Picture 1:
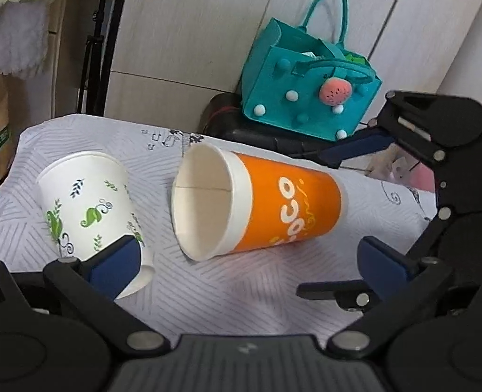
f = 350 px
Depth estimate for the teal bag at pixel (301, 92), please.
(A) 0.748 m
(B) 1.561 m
A
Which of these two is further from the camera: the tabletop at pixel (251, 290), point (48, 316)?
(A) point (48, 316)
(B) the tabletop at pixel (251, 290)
B
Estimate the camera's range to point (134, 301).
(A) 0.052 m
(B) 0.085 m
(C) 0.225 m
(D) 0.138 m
C
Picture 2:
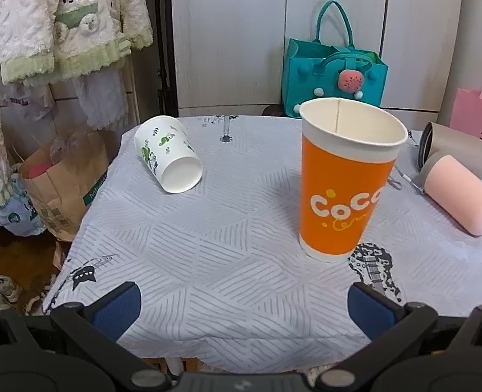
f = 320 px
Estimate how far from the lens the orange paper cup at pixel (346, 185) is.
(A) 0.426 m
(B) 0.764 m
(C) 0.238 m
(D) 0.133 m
C
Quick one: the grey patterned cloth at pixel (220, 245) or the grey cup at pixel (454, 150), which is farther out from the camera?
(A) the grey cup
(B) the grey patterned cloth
A
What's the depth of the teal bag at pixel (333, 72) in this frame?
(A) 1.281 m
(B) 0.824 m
B
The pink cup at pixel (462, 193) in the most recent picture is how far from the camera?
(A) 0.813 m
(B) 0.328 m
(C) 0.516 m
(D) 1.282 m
B
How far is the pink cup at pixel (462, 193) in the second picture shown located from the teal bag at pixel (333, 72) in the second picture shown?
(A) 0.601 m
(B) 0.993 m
A
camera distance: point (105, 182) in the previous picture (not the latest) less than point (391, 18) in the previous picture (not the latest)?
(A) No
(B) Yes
B
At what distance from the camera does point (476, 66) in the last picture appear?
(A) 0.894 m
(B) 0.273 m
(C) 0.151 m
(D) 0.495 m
A
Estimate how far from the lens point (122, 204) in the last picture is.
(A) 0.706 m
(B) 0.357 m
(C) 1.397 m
B
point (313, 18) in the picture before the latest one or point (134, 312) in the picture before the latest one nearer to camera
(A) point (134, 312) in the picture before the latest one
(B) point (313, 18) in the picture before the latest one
A
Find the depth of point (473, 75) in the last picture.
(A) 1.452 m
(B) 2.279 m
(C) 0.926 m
C
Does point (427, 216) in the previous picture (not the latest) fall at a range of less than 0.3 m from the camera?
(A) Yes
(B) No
B
